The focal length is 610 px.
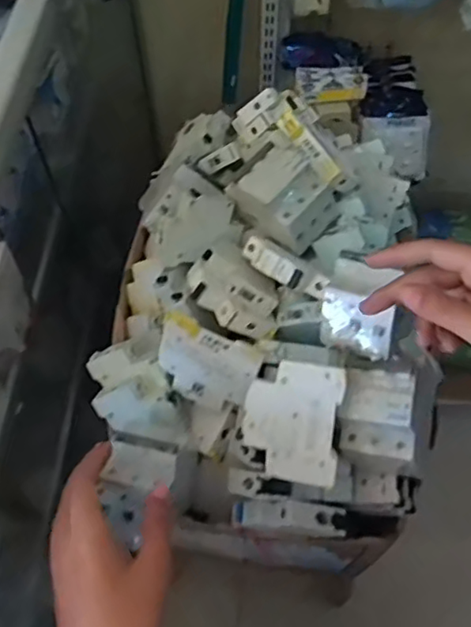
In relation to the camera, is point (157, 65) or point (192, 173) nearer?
point (192, 173)

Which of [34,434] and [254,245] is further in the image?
[34,434]

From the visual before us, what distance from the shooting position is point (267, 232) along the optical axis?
53.8 cm

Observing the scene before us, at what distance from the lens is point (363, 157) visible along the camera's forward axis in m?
0.575

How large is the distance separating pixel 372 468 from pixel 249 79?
0.809 m

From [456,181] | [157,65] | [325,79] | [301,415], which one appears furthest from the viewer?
[456,181]

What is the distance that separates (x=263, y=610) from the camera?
134.6 centimetres

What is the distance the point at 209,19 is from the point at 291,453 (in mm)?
869

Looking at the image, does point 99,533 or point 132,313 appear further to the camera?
point 132,313

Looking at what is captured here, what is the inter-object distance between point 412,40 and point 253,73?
1.330 feet

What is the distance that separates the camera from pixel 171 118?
121.8cm

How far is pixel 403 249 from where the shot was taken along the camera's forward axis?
0.370 m

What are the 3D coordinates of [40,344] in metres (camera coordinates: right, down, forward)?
(-0.323, 0.047, 1.016)

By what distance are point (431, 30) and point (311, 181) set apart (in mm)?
933

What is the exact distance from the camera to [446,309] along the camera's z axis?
351 millimetres

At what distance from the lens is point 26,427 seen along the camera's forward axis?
100.5 centimetres

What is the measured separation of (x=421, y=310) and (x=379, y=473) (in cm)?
18.2

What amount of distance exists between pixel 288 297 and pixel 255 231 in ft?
0.254

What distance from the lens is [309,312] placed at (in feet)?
1.647

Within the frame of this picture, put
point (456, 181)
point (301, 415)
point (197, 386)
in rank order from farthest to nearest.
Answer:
1. point (456, 181)
2. point (197, 386)
3. point (301, 415)

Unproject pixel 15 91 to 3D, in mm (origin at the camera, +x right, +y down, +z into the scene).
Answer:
(-198, -199, 515)

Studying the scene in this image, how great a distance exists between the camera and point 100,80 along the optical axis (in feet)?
3.807

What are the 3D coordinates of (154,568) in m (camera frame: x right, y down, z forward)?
(-0.048, 0.146, 0.383)
